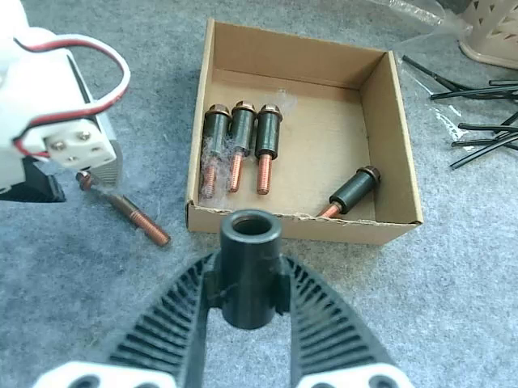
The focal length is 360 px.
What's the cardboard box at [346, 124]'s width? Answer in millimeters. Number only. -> 152
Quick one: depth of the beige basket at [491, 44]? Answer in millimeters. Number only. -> 384
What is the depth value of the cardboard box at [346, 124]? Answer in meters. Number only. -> 0.324
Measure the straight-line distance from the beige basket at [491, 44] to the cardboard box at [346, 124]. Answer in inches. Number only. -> 7.9
